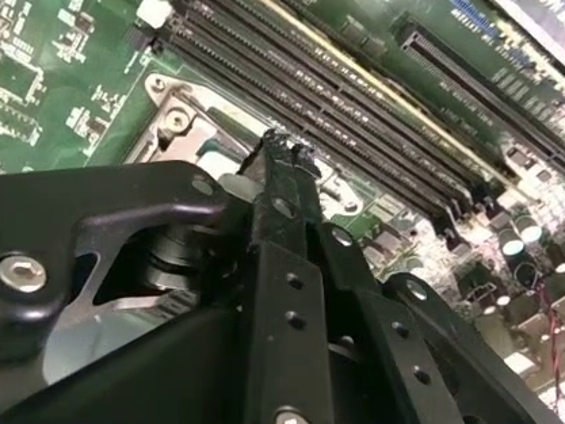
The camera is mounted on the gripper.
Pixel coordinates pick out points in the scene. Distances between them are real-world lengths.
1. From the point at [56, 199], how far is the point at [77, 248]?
About 0.9 centimeters
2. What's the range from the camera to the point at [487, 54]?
About 19.0 centimeters
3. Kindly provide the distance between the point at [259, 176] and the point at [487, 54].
About 10.2 centimeters
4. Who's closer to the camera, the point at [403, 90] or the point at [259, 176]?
The point at [259, 176]
